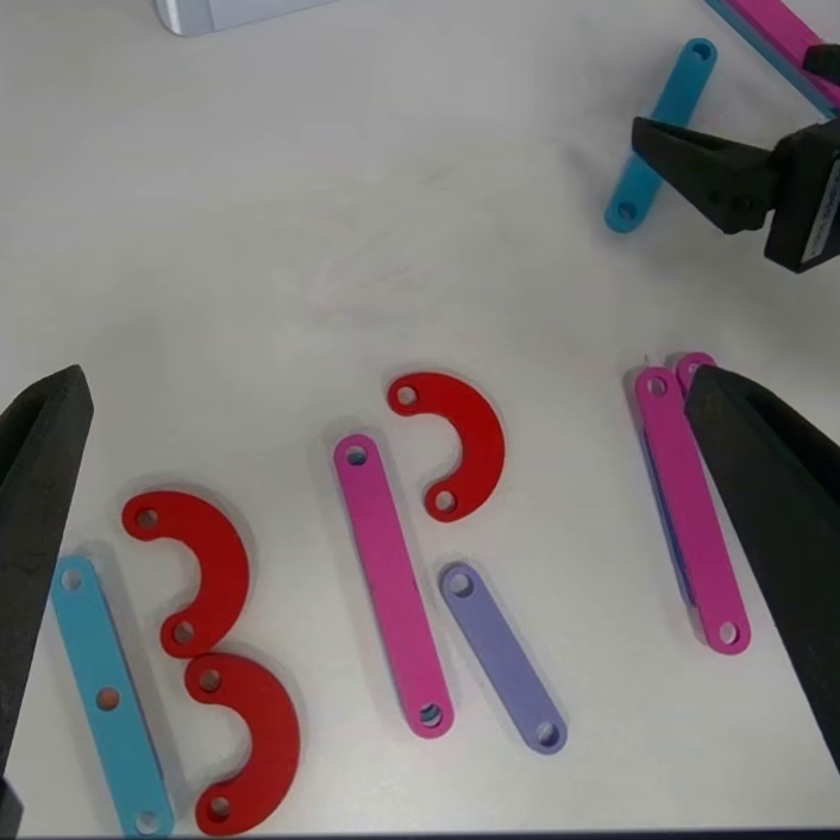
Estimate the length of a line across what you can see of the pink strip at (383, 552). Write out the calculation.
Real size ≈ 13.2 cm
Edges: (350, 435), (435, 737)
Apparent size = √((435 − 350)² + (737 − 435)²) = 314 px
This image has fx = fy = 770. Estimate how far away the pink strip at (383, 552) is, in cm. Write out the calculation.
Distance from the camera = focal length × real size / apparent size = 770 × 13.2 / 314 = 32.4 cm
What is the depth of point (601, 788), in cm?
32.5
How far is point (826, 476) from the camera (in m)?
0.10
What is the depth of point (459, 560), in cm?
33.9
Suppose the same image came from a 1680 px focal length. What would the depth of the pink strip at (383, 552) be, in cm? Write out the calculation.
Distance from the camera = focal length × real size / apparent size = 1680 × 13.2 / 314 = 70.6 cm
